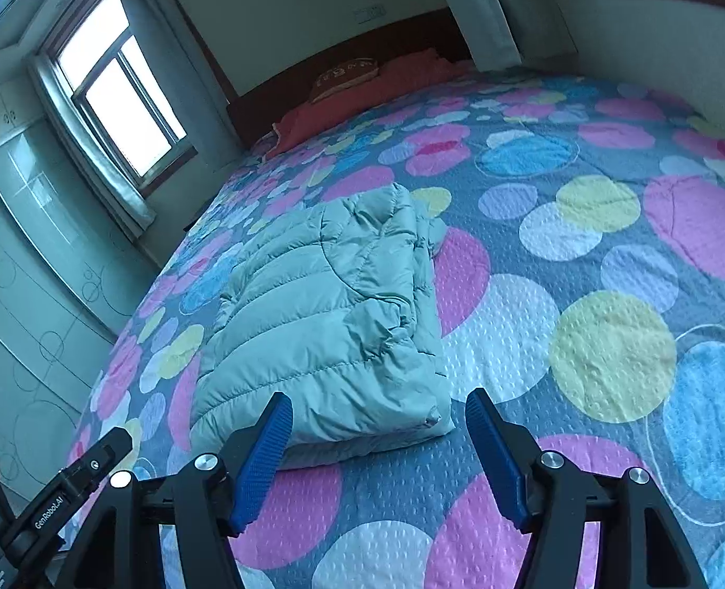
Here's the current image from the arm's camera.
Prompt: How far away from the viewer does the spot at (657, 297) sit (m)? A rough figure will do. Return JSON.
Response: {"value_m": 0.18}

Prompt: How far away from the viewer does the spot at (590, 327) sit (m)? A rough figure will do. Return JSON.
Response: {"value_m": 0.19}

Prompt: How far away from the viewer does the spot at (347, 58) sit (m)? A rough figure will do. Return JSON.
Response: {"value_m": 1.47}

